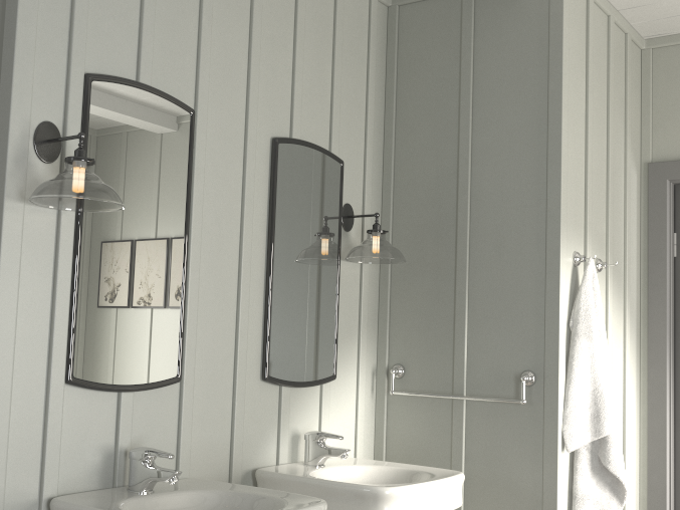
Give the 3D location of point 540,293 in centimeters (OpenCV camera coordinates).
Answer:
(73, 14, 323)

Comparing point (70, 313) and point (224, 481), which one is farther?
point (224, 481)

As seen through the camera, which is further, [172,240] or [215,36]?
[215,36]

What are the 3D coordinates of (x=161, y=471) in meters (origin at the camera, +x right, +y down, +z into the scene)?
(-0.48, 0.58, 2.36)

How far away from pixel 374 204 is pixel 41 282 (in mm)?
1637

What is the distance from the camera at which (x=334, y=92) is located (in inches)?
133

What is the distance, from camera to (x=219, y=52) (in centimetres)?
285

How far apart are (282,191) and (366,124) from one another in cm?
64

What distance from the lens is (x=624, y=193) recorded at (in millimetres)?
3881

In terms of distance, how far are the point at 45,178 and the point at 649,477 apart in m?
2.92

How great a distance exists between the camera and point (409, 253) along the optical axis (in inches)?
140

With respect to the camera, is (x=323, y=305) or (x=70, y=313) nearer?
(x=70, y=313)

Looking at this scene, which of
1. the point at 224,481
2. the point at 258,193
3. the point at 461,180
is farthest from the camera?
the point at 461,180

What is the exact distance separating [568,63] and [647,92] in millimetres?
979

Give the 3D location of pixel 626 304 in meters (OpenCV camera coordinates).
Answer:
(1.23, 0.21, 3.83)

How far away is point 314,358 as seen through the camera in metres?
3.20

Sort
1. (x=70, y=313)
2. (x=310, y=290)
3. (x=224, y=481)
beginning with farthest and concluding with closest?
(x=310, y=290), (x=224, y=481), (x=70, y=313)

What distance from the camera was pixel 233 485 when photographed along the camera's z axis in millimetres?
2558

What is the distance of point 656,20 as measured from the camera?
392 cm

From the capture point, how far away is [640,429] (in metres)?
3.97

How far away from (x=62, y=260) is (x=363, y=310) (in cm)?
145

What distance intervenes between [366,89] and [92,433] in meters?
1.83

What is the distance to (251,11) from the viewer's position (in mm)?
2987
